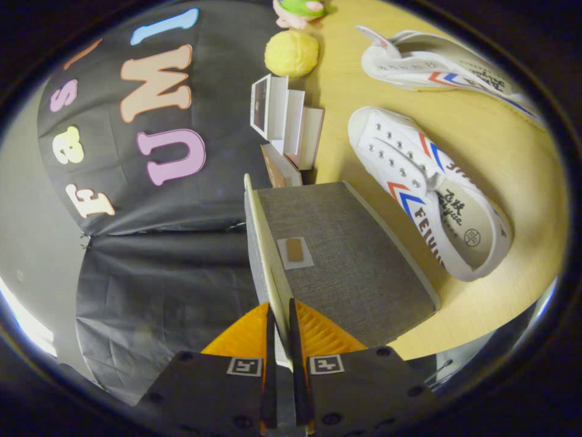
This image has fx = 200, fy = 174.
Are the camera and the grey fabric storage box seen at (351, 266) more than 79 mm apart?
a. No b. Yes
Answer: b.
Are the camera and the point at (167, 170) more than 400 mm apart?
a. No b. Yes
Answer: b.
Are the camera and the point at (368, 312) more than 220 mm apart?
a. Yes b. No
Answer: b.
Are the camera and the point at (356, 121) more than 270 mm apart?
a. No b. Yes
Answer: a.
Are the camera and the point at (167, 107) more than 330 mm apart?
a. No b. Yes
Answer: b.
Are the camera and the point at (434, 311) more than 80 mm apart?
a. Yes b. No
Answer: a.
